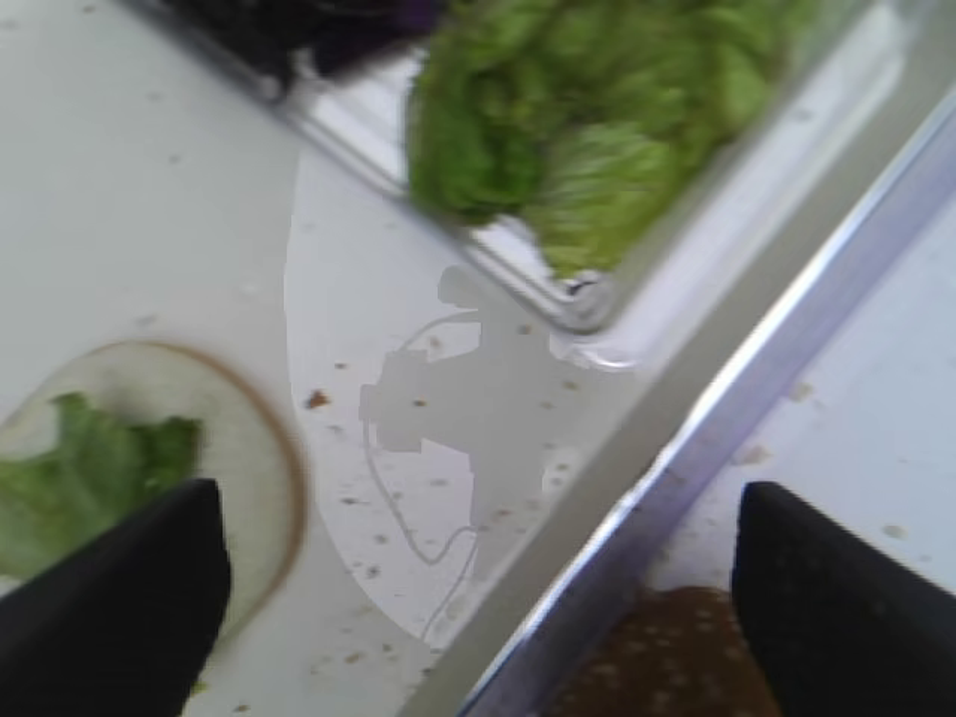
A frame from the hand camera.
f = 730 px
Q1. how far do the fingers have to go forward to get to the lettuce leaf at x=67, y=493
Use a full sentence.
A1. Counting only the direction the gripper points, the lettuce leaf at x=67, y=493 is ahead of the jaw tips by 73 millimeters.

Q2. Compared with the jaws, is the lettuce leaf at x=67, y=493 on the left or the right? Use a full sentence.
A2. To bring the tool in line with the lettuce leaf at x=67, y=493, nudge it left.

